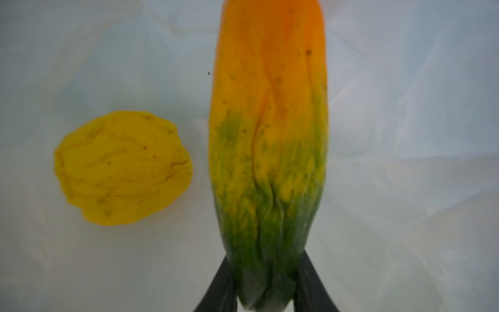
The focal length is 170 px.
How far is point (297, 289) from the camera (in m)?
0.062
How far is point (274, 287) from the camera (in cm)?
6.6
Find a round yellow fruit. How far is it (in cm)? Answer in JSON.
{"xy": [123, 167], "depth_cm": 10.3}
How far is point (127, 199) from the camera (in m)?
0.109
